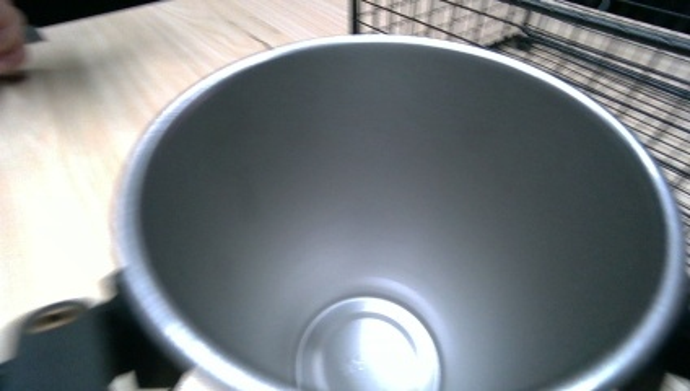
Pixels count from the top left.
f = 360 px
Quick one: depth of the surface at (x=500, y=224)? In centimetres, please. Roughly 8.9 centimetres from the viewpoint.
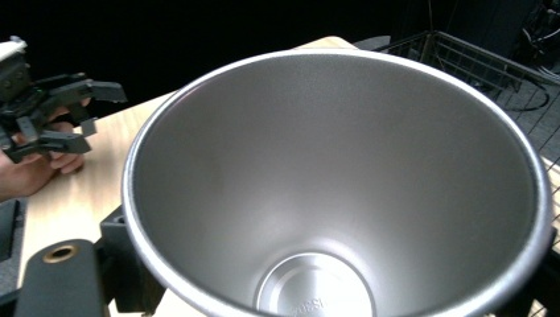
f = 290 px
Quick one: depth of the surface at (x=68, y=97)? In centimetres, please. Roughly 35.6 centimetres from the viewpoint.
